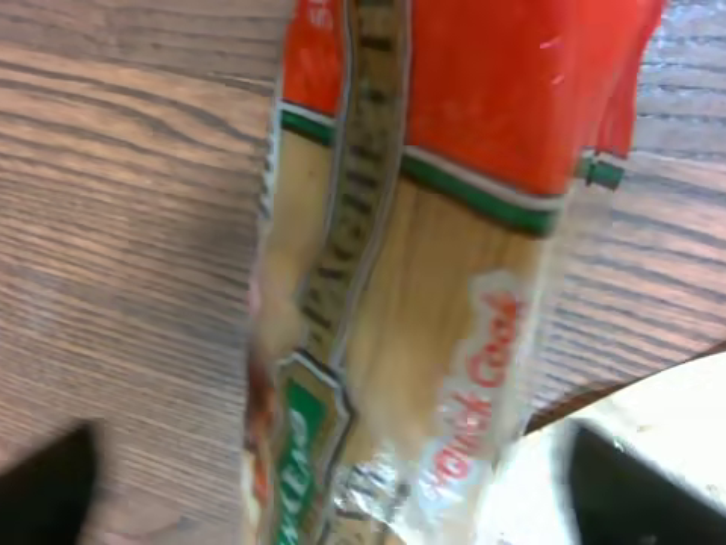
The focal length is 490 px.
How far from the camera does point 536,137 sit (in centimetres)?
6.8

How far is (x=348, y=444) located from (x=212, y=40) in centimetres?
10.5

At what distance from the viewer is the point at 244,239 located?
0.14 meters

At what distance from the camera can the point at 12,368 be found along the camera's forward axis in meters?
0.18

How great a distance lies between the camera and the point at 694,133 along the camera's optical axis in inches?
4.56

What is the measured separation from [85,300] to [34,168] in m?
0.04

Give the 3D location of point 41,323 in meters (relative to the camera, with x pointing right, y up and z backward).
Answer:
(-0.115, -0.018, -0.166)

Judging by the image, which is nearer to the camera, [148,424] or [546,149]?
[546,149]

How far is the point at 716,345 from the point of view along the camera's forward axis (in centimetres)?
13.1

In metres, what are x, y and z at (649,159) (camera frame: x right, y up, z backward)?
(0.066, 0.026, -0.119)

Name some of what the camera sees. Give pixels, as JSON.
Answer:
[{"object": "packet", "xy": [427, 273]}]

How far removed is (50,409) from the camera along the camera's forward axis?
0.18 meters

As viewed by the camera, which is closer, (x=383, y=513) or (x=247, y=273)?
(x=383, y=513)

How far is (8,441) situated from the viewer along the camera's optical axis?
190 mm

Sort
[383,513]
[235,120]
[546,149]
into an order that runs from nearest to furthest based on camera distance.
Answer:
[546,149] < [383,513] < [235,120]

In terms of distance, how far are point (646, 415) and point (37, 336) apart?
199 mm

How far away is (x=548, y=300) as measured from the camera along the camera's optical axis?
5.28 inches

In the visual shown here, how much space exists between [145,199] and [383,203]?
0.303ft
